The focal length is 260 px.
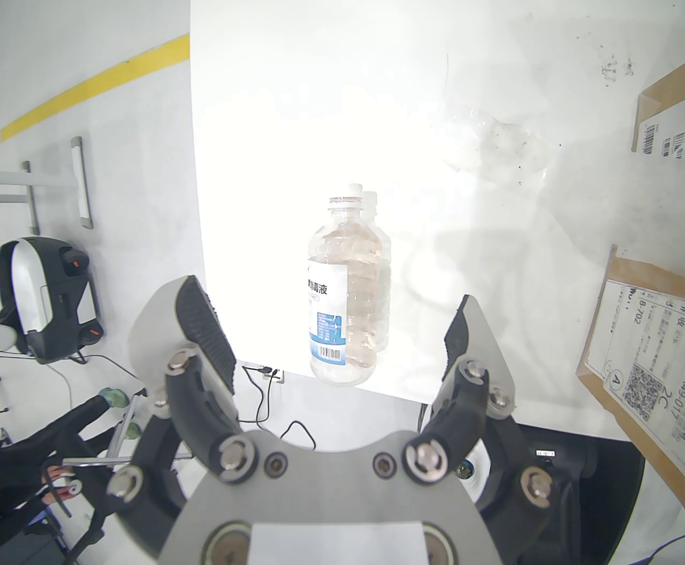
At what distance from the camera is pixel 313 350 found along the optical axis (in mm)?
236

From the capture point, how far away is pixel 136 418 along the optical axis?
1517 mm

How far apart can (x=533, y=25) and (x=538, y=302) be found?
22.2 centimetres

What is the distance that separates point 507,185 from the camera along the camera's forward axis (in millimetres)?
206

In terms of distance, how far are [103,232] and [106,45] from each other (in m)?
0.903

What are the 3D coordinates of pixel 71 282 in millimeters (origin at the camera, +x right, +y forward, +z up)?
(-1438, 1324, 11)

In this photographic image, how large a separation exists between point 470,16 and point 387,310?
0.855 feet

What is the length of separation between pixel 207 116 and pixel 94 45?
1634mm

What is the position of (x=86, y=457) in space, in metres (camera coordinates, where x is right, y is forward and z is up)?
(-1.082, 1.021, -0.759)

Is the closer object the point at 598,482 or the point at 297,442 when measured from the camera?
the point at 598,482

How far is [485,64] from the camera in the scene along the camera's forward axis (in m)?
0.191

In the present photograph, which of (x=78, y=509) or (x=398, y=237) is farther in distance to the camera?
(x=78, y=509)

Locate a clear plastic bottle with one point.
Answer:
(348, 257)

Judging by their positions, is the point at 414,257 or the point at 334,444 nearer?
the point at 414,257

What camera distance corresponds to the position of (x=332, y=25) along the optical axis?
0.222 meters

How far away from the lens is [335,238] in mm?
218

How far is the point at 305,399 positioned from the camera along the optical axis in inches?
43.12

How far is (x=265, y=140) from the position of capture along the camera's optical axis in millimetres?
270
